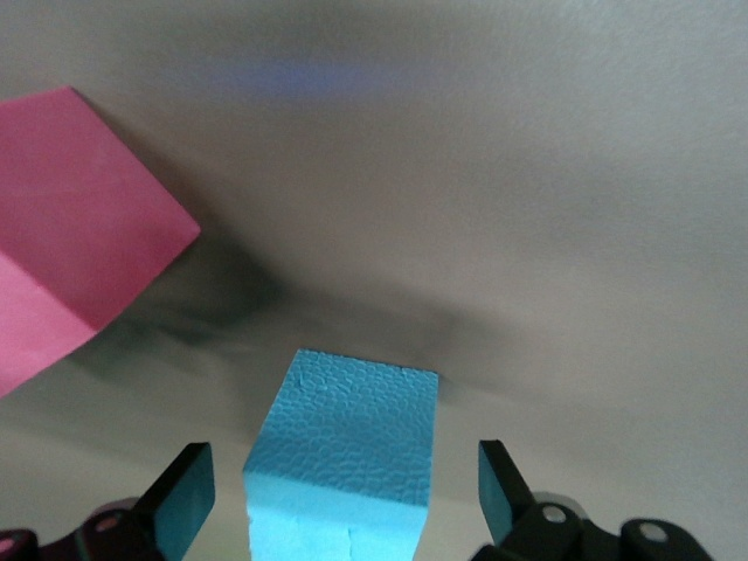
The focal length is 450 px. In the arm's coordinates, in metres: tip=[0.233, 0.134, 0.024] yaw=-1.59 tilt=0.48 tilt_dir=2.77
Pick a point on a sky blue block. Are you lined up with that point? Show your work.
Sky blue block: at (345, 449)
Where the gripper would land: (346, 447)
Gap right in the picture ≈ 0.004 m
Gap up in the picture ≈ 0.018 m
Picture right, in the arm's axes = (cos(yaw), sin(yaw)) = (cos(-1.59), sin(-1.59)) = (-0.019, -1.000)
Picture up, in the arm's axes = (-sin(yaw), cos(yaw)) = (1.000, -0.019)
Move = gap right × picture right + gap up × picture up = 0.004 × (-0.019, -1.000) + 0.018 × (1.000, -0.019) = (0.018, -0.004) m
New position = tip + move = (0.233, 0.134) + (0.018, -0.004) = (0.251, 0.130) m
Length of the move = √(0.018² + (-0.004)²) = 0.018 m
Lined up (within 0.02 m)? 0.018 < 0.02, so yes
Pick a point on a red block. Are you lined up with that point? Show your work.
Red block: at (70, 234)
Where the gripper would land: (346, 447)
Gap right in the picture ≈ -0.069 m
Gap up in the picture ≈ 0.086 m
Picture right, in the arm's axes = (cos(yaw), sin(yaw)) = (cos(-1.59), sin(-1.59)) = (-0.019, -1.000)
Picture up, in the arm's axes = (-sin(yaw), cos(yaw)) = (1.000, -0.019)
Move = gap right × picture right + gap up × picture up = -0.069 × (-0.019, -1.000) + 0.086 × (1.000, -0.019) = (0.087, 0.067) m
New position = tip + move = (0.233, 0.134) + (0.087, 0.067) = (0.320, 0.201) m
Length of the move = √(0.087² + 0.067²) = 0.110 m
Lined up (within 0.02 m)? 0.110 ≥ 0.02, so no
